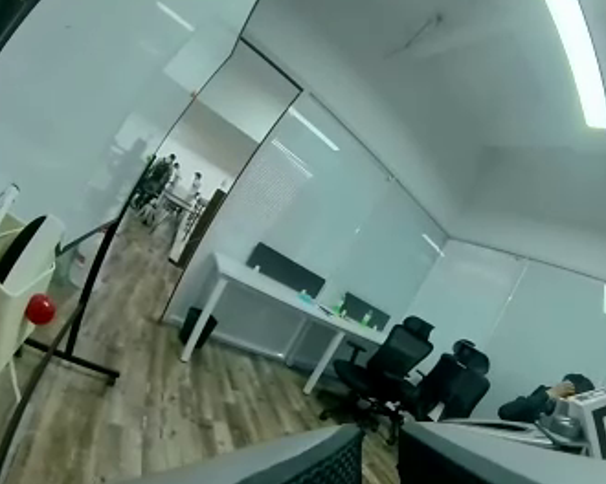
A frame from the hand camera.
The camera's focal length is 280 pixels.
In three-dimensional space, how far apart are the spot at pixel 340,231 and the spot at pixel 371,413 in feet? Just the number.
6.0
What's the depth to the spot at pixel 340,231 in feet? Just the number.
9.3
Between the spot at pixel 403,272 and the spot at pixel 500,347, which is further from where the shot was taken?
spot at pixel 403,272
